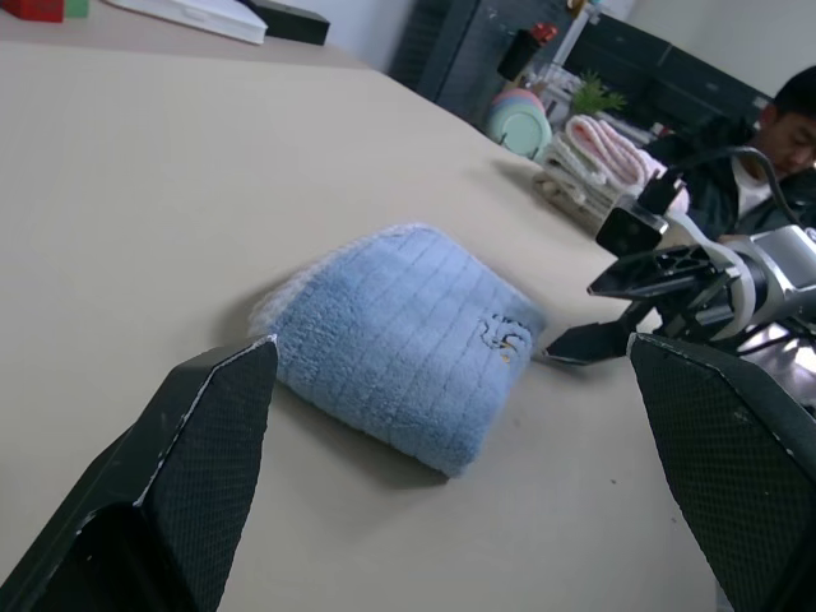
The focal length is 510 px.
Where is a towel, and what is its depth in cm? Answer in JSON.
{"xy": [406, 341], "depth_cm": 23.6}
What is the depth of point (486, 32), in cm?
126.2
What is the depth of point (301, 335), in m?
0.22
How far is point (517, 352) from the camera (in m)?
0.27
